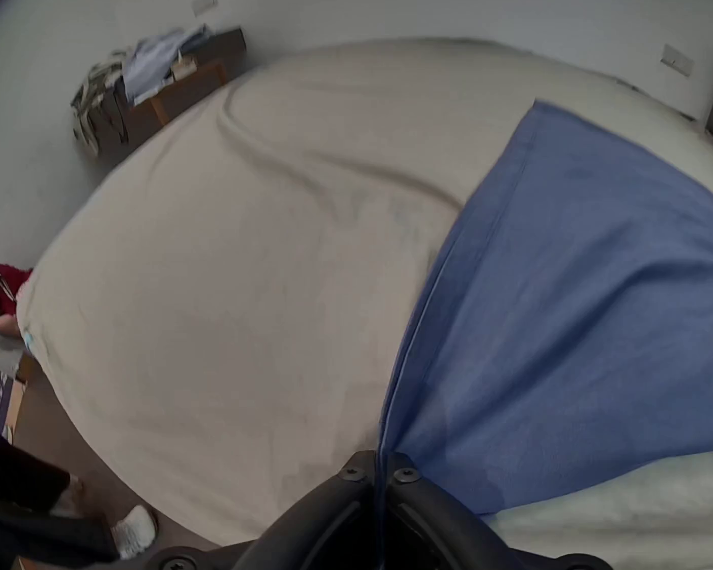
Can you tell me which is farther away, point <367, 306> or point <221, 187>?
A) point <221, 187> B) point <367, 306>
A
Can you tell how far point <134, 385> is from the camera?
A) 19 mm B) 40 mm C) 177 mm D) 84 mm
C
What's the depth to point <639, 335>?
A) 124 mm B) 80 mm
A
Please tell me the depth of point <508, 305> as seen from the camera.
A) 80 mm B) 269 mm C) 147 mm
C
Point <134, 385> and point <221, 187>: distance?
A) 133 mm B) 212 mm
B
